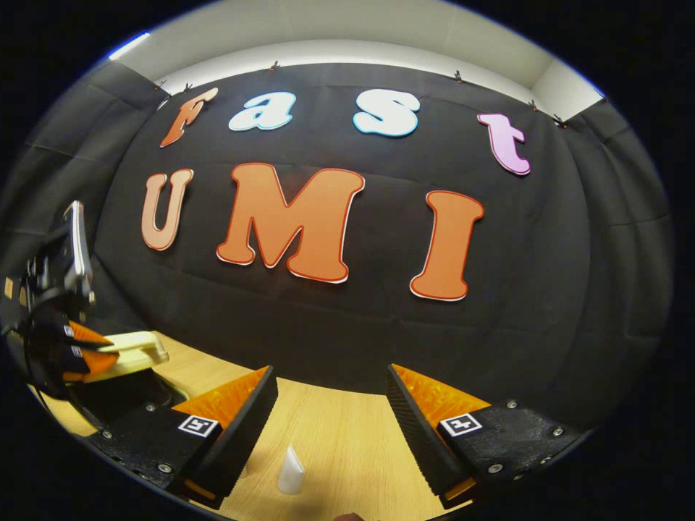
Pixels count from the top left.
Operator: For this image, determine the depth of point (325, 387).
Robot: roughly 58.0 centimeters
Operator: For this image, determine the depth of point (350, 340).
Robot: roughly 55.2 centimeters
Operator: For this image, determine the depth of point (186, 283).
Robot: roughly 56.3 centimeters
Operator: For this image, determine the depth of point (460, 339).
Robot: roughly 53.4 centimeters
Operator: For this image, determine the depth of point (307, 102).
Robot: roughly 53.9 centimeters
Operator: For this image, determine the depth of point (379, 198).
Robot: roughly 52.7 centimeters
